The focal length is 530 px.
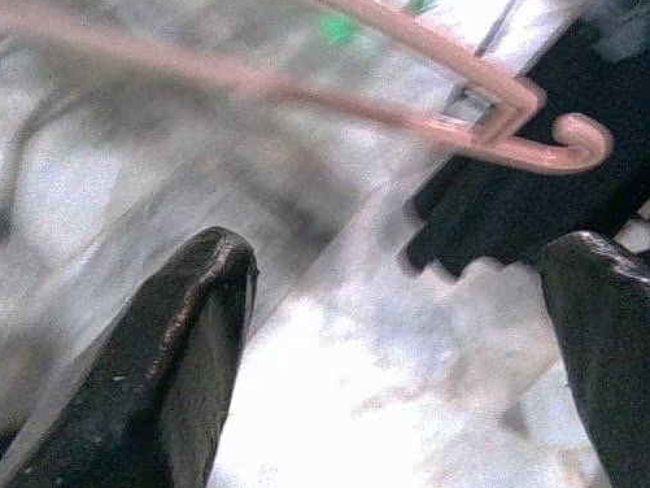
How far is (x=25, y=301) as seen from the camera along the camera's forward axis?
83.1 cm

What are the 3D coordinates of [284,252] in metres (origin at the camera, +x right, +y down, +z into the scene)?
(-0.067, 0.014, 0.912)

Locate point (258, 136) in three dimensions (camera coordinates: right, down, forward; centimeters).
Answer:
(-12.5, -20.5, 101.0)

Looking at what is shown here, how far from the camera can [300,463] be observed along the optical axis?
794 millimetres

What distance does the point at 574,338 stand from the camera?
90 millimetres

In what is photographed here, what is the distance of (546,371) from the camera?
0.91 meters

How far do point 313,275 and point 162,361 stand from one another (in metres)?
0.84

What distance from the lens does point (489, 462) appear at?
2.730 ft

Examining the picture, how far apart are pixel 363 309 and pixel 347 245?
4.63 inches

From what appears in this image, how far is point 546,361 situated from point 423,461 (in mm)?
289

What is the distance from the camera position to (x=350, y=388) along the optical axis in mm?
849

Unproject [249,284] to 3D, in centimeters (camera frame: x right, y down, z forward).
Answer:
(-1.4, 0.8, 10.0)

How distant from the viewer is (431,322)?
0.91 m

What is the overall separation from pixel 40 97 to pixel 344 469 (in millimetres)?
833

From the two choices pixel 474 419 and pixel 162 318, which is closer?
pixel 162 318

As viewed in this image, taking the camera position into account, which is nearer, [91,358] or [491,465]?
[91,358]

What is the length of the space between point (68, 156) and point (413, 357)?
68.6 cm

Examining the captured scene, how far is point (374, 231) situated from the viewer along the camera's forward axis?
956 millimetres

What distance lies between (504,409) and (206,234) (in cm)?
88.5

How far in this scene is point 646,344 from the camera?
0.07 metres

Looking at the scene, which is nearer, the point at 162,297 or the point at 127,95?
the point at 162,297
